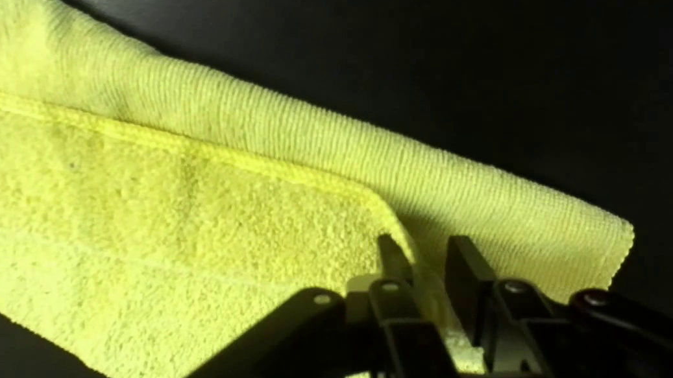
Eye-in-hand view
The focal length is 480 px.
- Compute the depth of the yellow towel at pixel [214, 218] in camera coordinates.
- The camera is 18.4 centimeters from the yellow towel at pixel [214, 218].
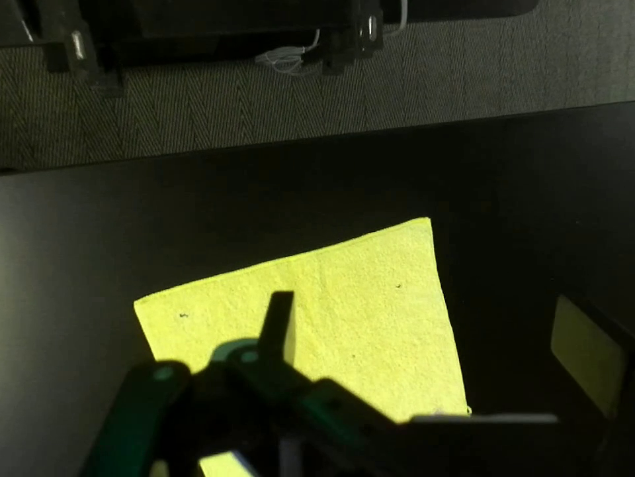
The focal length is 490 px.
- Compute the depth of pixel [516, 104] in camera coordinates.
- The camera is 153.8 centimeters from pixel [516, 104].
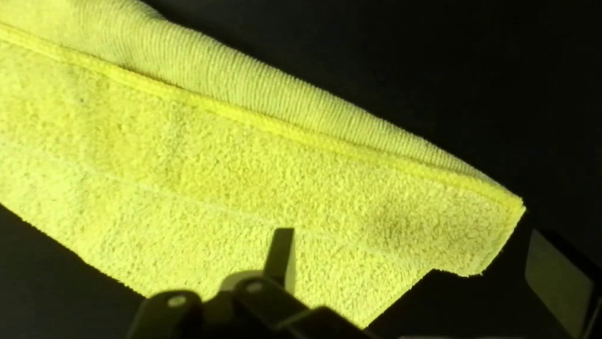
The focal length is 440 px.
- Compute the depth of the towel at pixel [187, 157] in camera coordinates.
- The camera is 21.4 centimeters from the towel at pixel [187, 157].
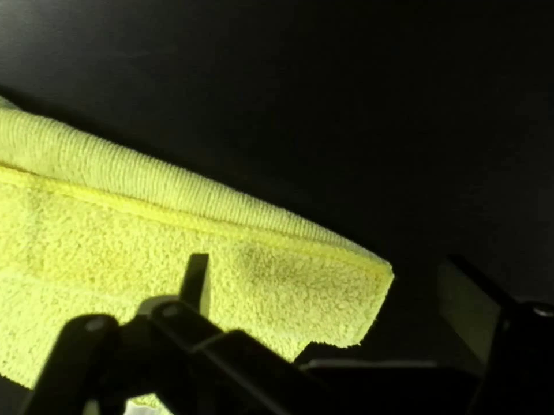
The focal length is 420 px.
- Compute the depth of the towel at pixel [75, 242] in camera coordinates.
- The camera is 19.0 centimeters from the towel at pixel [75, 242].
